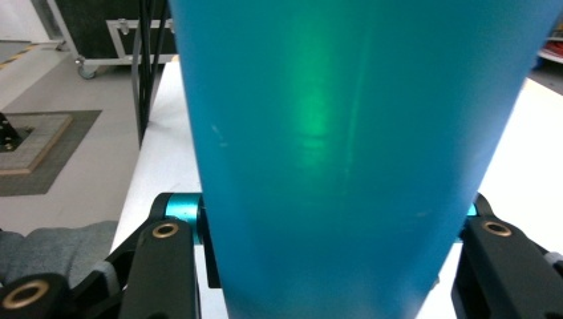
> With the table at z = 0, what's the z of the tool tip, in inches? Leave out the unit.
4.3
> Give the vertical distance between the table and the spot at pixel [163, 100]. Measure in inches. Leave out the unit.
0.0
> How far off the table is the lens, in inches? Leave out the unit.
7.3
